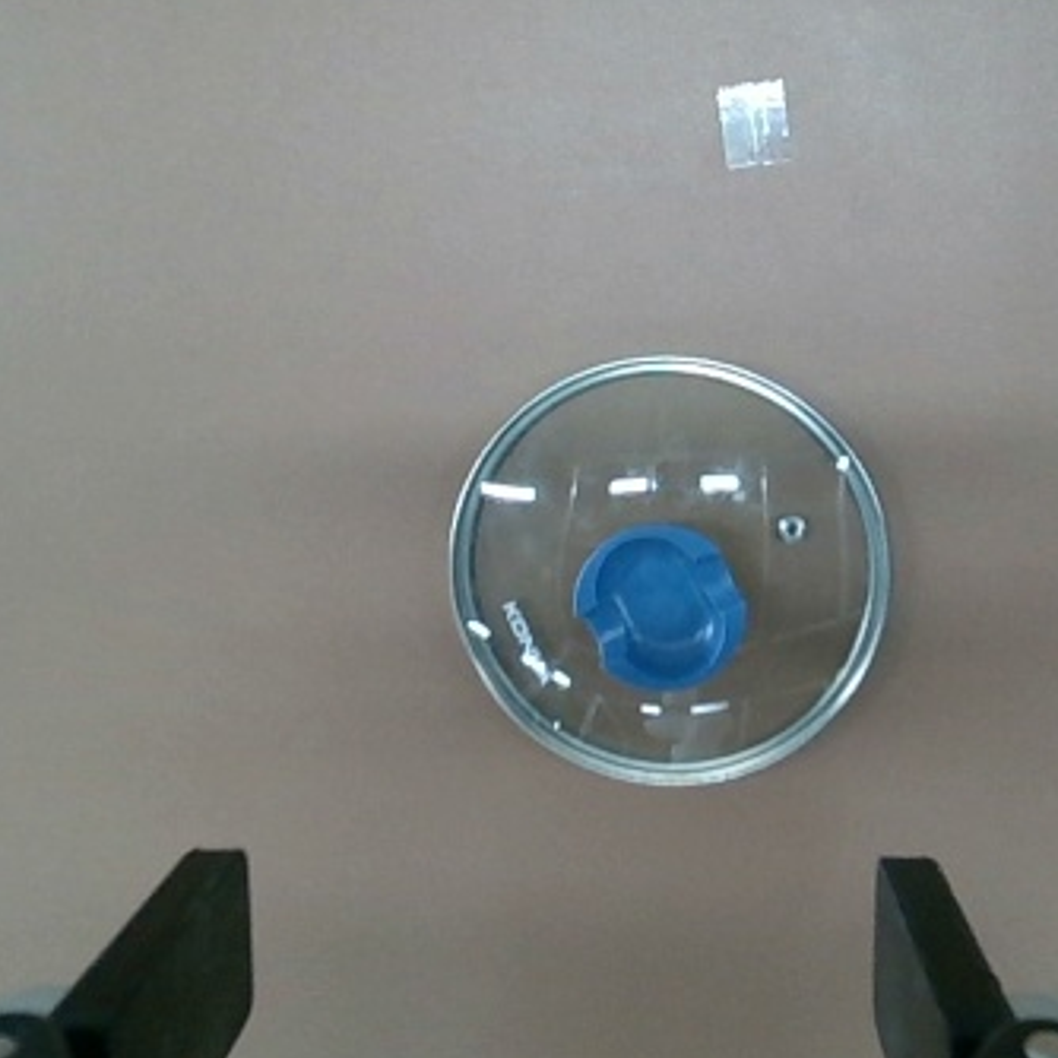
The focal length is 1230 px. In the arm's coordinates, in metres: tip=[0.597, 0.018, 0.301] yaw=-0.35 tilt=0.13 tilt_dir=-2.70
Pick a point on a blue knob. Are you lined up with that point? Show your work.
Blue knob: at (657, 603)
Where the gripper would land: (690, 446)
Offset right in the image ~ -0.010 m
Offset up in the image ~ -0.046 m
Image right, in the arm's axes = (cos(yaw), sin(yaw)) = (cos(-0.35), sin(-0.35)) = (0.939, -0.343)
Image up, in the arm's axes = (-sin(yaw), cos(yaw)) = (0.343, 0.939)
Move = offset right * image right + offset up * image up = -0.010 * (0.939, -0.343) + (-0.046) * (0.343, 0.939) = (-0.025, -0.040) m
Goal = tip + move = (0.597, 0.018) + (-0.025, -0.040) = (0.572, -0.022) m
Length of the move = sqrt((-0.025)**2 + (-0.040)**2) = 0.047 m
Lined up (within 0.02 m)? 0.047 >= 0.02, so no
